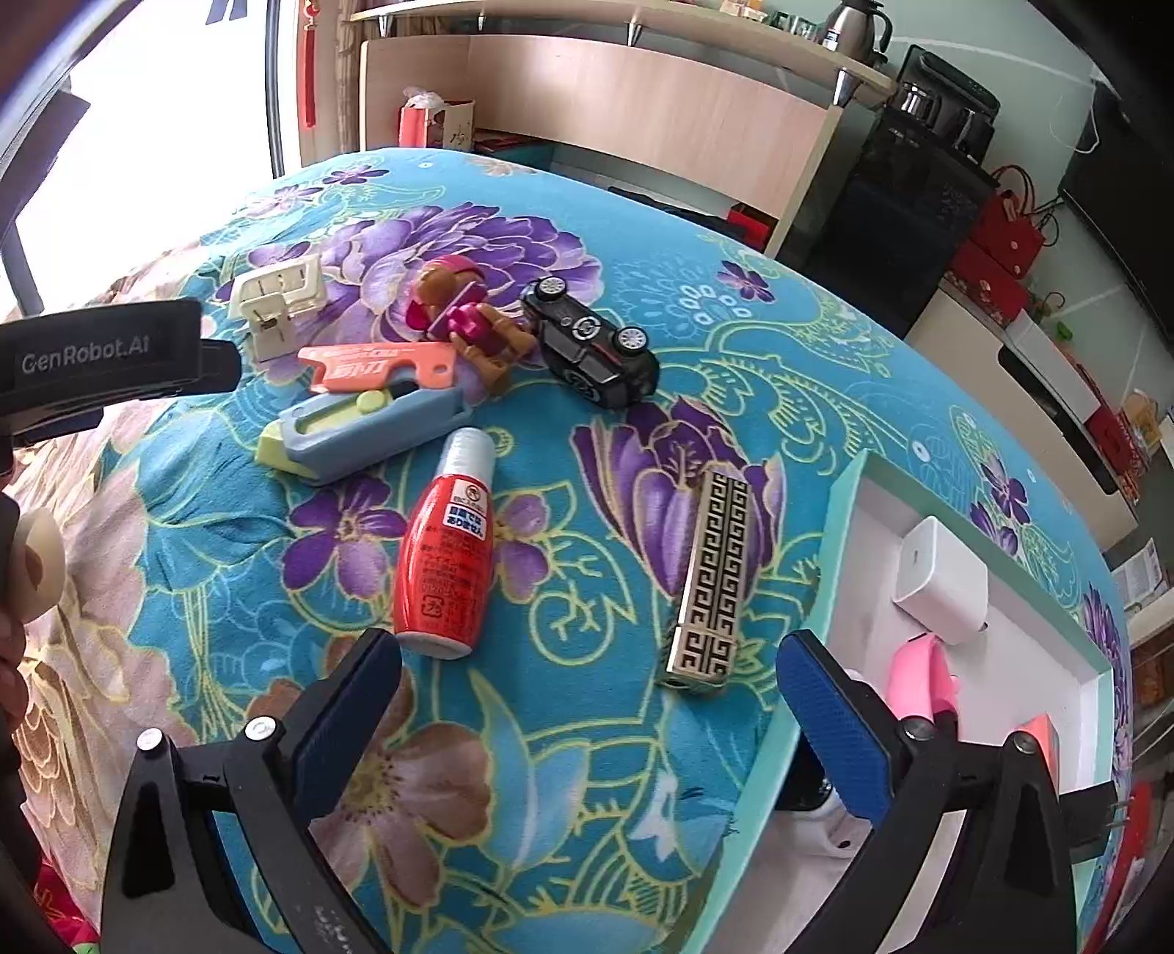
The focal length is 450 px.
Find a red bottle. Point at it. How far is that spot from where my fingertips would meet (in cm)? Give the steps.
Where the fingertips would meet: pixel (588, 628), depth ≈ 12.9 cm
Red bottle: pixel (443, 546), depth ≈ 11.7 cm
Forward = object depth - fingertip depth = 11.7 - 12.9 = -1.2 cm
Right of the fingertips ≈ -3.9 cm
Down from the fingertips ≈ -2.5 cm
Straight-line distance = √(forward² + right² + down²) = √((-1.2)² + (-3.9)² + (-2.5)²) = 4.8 cm
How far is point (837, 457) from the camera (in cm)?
19.8
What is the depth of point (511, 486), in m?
0.157
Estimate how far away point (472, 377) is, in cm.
17.5
